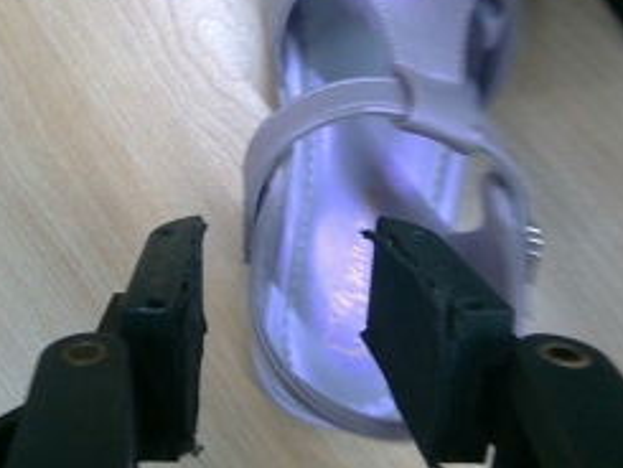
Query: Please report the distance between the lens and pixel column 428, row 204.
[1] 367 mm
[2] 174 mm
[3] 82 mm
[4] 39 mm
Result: [2]
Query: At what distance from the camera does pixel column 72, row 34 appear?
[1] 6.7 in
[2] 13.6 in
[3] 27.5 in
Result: [1]
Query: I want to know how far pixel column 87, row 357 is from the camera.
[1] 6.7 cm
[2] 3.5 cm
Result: [1]
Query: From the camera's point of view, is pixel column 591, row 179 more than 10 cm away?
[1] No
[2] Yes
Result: [2]
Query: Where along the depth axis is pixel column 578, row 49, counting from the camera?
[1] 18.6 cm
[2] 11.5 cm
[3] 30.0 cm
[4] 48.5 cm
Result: [1]
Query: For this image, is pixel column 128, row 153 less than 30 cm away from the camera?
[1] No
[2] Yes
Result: [2]
